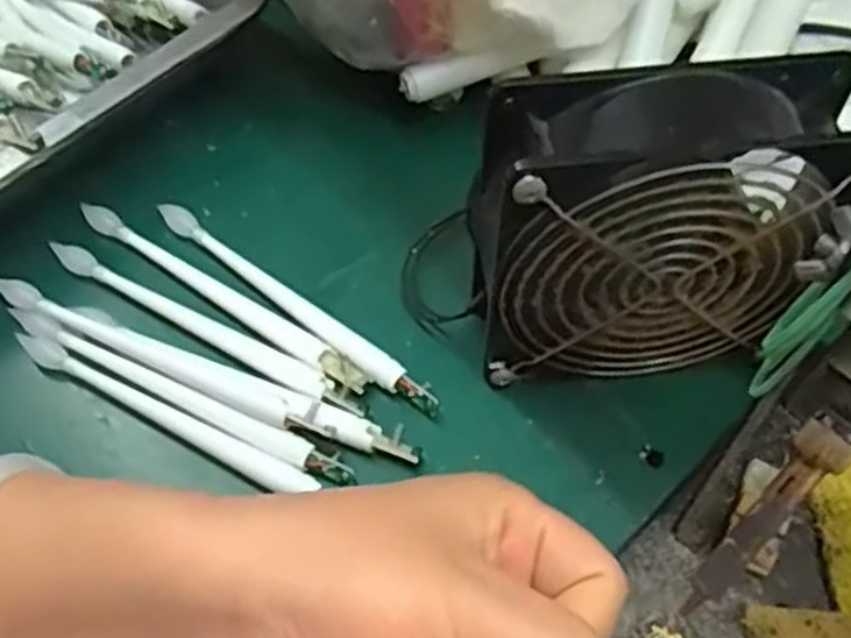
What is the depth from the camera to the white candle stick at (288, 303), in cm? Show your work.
Opposite edges: (156, 206), (438, 409)
Real span parallel to the image plane ~ 14.3 cm
Span in the image = sqrt((438 - 156)**2 + (409 - 206)**2) = 347 px
Focal length ~ 870 px
Depth = focal length * real span / span in the image = 870 * 14.3 / 347 = 35.9 cm
